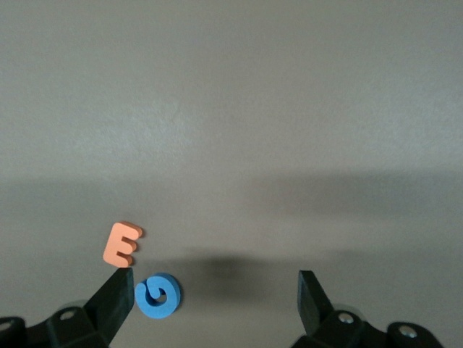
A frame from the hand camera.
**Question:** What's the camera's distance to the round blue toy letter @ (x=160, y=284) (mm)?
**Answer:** Approx. 203 mm.

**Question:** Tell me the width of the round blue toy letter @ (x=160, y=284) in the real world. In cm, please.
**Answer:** Approx. 3.3 cm.

